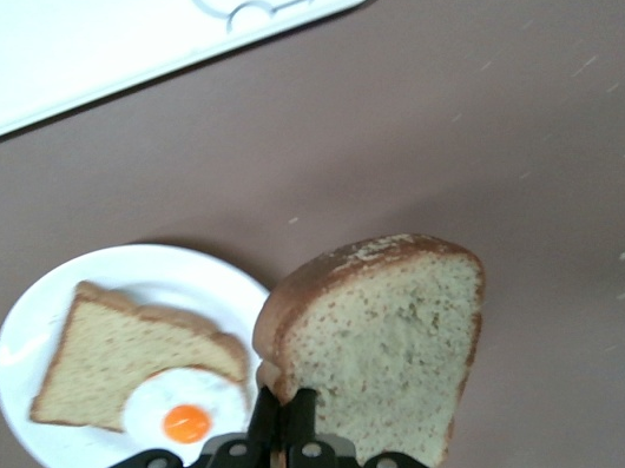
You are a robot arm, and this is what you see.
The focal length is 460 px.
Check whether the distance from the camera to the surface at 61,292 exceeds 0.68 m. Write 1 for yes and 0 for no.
0
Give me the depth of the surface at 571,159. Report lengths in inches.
Roughly 13.2 in from the viewpoint.
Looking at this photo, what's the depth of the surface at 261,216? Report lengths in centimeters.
The surface at 261,216 sits about 33.3 cm away.
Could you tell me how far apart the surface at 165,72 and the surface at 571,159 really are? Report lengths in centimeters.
~29.3 cm
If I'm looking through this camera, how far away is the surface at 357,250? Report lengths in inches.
Roughly 6.6 in from the viewpoint.
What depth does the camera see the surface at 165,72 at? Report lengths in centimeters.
Roughly 30.2 cm.
